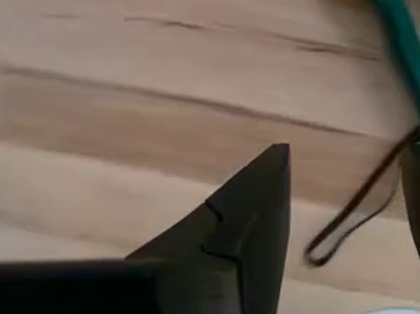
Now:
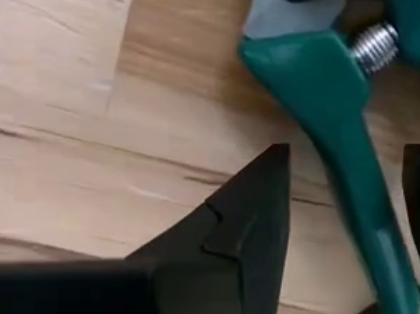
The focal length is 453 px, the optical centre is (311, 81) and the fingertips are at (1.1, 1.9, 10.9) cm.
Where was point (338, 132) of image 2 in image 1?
out of view
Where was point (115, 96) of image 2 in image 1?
[260, 0]
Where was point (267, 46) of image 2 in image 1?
out of view
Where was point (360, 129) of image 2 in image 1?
out of view
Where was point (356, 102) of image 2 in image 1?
out of view
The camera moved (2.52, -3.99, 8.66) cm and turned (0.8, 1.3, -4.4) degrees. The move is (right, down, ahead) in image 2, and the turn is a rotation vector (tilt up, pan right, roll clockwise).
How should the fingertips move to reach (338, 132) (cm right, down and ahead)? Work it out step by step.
Same point in image 1: out of view, so can't triangulate
Depth ≈ 10.0 cm
Right of the camera = (x - centre x) × depth / focal length = (338 - 311) × 10.0 / 453 = 0.6 cm
Down from the camera = (y - centre y) × depth / focal length = (132 - 81) × 10.0 / 453 = 1.1 cm
From the fingertips = (right, down, depth) - fingertips = (0.6, 1.1, 10.0) - (1.1, 1.9, 10.9) = (-0.5, -0.8, -0.9) cm
If I closed now, would that point be between the fingertips? yes
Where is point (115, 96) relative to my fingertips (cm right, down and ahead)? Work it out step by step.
Same point in image 1: (260, 0)
Lens distortion: small
With the camera's turn undone = (260, 0) rotated by (-0.8, -1.3, 4.4) degrees = (256, 2)
Parallax in x = 256 - 115 = 141 px
Pixels from centre = 256 - 311 = -55 px
Depth = (focal length × move right - pixels from centre × move ahead) / parallax = (453 × 2.52 - (-55) × 8.66) / 141 = (1141.56 - (-476.3)) / 141 = 1617.86 / 141 = 11.5 cm
Right of the camera = (x - centre x) × depth / focal length = (115 - 311) × 11.5 / 453 = -5.0 cm
Down from the camera = (y - centre y) × depth / focal length = (96 - 81) × 11.5 / 453 = 0.4 cm
From the fingertips = (right, down, depth) - fingertips = (-5.0, 0.4, 11.5) - (1.1, 1.9, 10.9) = (-6.1, -1.5, 0.6) cm
If I closed now, would that point be between the fingertips? no
